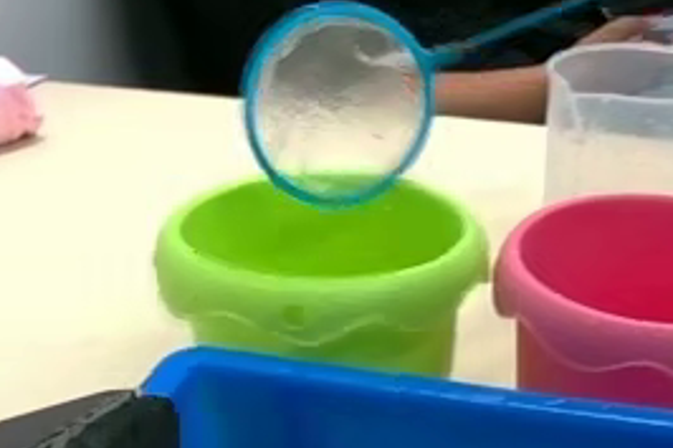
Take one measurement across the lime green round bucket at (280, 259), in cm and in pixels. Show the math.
Actual size ≈ 11.5 cm
Opposite edges: (160, 242), (473, 287)
Apparent size = √((473 − 160)² + (287 − 242)²) = 316 px
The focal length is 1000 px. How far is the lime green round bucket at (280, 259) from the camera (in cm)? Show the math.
Distance from the camera = focal length × actual size ÷ apparent size = 1000 × 11.5 ÷ 316 = 36.4 cm
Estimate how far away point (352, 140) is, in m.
0.392
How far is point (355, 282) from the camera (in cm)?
35.0
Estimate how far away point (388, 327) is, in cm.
35.5
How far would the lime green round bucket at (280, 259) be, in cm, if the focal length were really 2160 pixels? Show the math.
Distance from the camera = focal length × actual size ÷ apparent size = 2160 × 11.5 ÷ 316 = 78.6 cm
